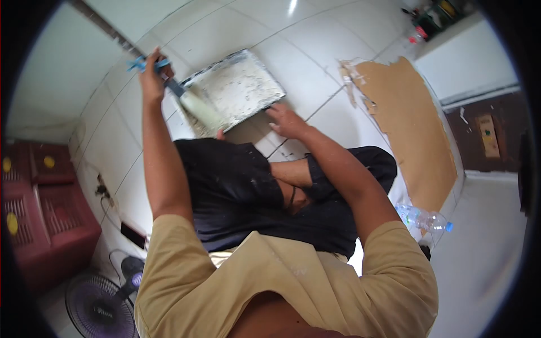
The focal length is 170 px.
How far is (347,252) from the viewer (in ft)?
1.491

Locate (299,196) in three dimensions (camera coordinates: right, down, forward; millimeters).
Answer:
(99, 74, 531)

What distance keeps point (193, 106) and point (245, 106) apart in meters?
0.186

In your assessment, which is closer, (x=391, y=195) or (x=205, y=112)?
(x=205, y=112)

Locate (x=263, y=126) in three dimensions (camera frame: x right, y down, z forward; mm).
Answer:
(-15, -167, 609)

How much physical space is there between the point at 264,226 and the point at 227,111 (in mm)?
410

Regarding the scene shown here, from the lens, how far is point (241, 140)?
1.901 feet

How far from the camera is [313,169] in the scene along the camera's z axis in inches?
19.51

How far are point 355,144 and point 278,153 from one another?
12.48 inches

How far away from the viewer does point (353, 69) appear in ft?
2.015

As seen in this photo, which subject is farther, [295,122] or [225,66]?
[225,66]

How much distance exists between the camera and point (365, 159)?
1.429ft

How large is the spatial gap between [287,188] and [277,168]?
0.244 feet

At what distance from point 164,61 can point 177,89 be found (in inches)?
4.49

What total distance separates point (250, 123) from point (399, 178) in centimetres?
71.5

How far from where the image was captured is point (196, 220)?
399mm

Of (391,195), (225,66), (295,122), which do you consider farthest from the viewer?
(391,195)

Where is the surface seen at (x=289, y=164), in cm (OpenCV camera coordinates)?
(7.0, -2.7, 55.0)

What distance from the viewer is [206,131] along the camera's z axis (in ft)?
1.952

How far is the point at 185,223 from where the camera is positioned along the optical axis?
30.5 centimetres

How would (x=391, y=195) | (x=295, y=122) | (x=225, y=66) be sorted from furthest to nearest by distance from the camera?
(x=391, y=195)
(x=225, y=66)
(x=295, y=122)

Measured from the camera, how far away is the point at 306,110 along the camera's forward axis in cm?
62.5
